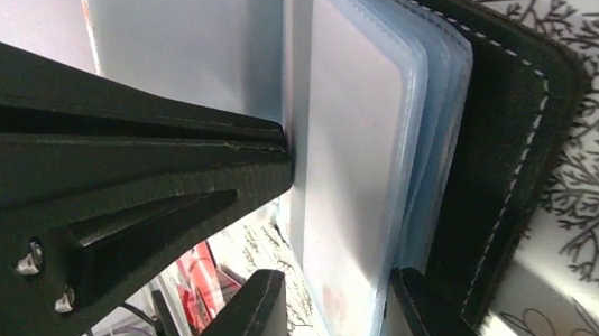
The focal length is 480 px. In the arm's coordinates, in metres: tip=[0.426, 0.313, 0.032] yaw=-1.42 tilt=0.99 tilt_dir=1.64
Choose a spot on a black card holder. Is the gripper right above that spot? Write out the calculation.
Black card holder: at (531, 81)
Spot straight below the gripper: (371, 279)
Offset right in the picture ~ 0.023 m
Offset up in the picture ~ 0.046 m
Picture right, in the arm's axes = (cos(yaw), sin(yaw)) = (cos(-1.42), sin(-1.42)) = (0.150, -0.989)
Picture up, in the arm's axes = (-sin(yaw), cos(yaw)) = (0.989, 0.150)
Move = offset right * picture right + offset up * picture up = 0.023 * (0.150, -0.989) + 0.046 * (0.989, 0.150) = (0.049, -0.016) m
New position = tip + move = (0.426, 0.313) + (0.049, -0.016) = (0.475, 0.297) m
Distance to move = sqrt(0.049**2 + (-0.016)**2) = 0.052 m
Lined up (within 0.02 m)? 0.052 >= 0.02, so no
